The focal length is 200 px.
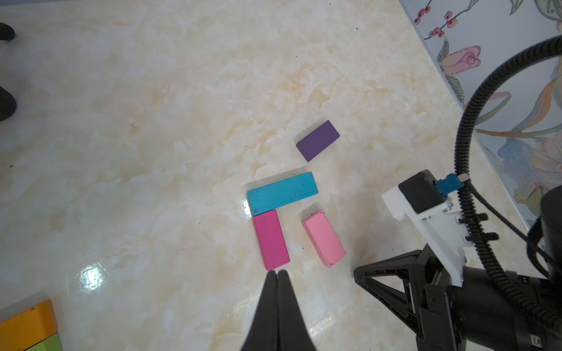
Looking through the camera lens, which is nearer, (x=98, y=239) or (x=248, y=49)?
(x=98, y=239)

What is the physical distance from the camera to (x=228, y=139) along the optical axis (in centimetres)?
26.3

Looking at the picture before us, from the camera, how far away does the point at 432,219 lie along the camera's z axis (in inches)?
7.16

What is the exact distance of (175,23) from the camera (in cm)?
28.4

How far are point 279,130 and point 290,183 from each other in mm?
77

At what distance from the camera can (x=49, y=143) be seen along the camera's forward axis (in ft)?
0.70

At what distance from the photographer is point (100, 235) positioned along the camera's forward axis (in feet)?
0.67

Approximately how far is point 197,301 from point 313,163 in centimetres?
21.1

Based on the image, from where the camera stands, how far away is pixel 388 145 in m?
0.33

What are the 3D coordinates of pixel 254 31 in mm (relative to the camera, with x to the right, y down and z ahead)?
(-38, -210, 314)

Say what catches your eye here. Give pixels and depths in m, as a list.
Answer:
- teal block (283, 192): 0.249 m
- purple block (318, 139): 0.279 m

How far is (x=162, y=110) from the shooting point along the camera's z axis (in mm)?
251

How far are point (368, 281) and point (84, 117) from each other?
1.243 feet

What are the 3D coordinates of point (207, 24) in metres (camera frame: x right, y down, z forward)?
(-0.107, -0.207, 0.296)

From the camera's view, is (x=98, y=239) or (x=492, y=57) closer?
(x=98, y=239)

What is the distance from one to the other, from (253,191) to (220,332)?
0.15m

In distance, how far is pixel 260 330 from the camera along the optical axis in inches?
2.43

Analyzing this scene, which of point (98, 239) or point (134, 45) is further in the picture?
point (134, 45)
